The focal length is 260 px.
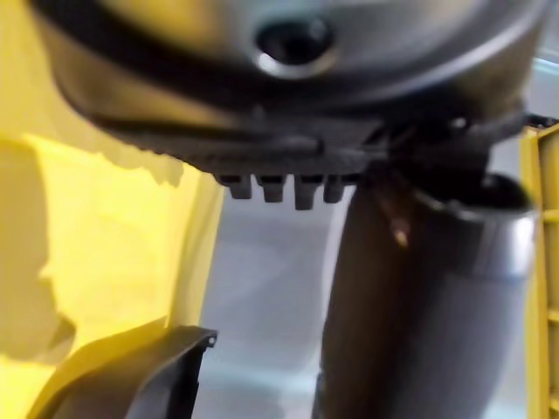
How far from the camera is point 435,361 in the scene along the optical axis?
5.4cm

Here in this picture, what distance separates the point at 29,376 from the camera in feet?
0.327

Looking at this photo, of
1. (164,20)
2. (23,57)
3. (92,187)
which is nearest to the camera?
(164,20)

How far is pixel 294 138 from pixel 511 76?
0.153 ft

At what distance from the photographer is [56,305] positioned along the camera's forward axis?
11.0cm

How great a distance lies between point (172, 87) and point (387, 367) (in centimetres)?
7.4

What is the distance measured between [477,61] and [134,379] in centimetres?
17.0

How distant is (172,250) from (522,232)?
0.821 ft

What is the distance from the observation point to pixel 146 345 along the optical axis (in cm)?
17.6

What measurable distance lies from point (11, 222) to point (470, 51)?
5.26 inches

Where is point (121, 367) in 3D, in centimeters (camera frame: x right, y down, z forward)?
(-8.8, 7.4, 13.5)

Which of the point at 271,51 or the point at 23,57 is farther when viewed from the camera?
the point at 23,57

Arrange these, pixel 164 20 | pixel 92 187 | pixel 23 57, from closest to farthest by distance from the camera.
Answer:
pixel 164 20 < pixel 23 57 < pixel 92 187

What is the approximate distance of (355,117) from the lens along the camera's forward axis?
0.177ft

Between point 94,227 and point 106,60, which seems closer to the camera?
point 106,60

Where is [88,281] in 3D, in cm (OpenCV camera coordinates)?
(-10.0, 2.9, 12.9)

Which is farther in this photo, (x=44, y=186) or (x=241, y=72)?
(x=44, y=186)

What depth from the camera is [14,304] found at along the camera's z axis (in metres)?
0.089

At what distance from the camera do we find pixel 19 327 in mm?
92

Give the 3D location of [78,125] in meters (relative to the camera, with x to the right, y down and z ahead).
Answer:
(-0.085, -0.039, 0.104)

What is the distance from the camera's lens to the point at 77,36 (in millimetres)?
44

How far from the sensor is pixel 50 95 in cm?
9.2

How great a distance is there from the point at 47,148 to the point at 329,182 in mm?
101
